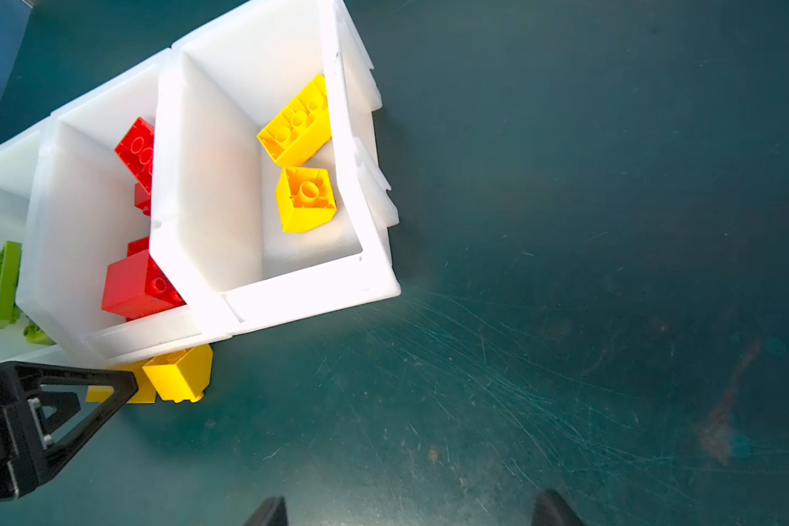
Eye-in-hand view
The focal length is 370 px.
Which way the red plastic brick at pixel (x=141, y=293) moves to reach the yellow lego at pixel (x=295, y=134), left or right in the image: right.
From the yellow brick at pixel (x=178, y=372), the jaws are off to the right as seen in the photo.
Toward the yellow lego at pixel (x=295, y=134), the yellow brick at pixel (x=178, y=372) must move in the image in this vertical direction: up.
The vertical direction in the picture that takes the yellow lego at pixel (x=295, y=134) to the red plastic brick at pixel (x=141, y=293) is down.
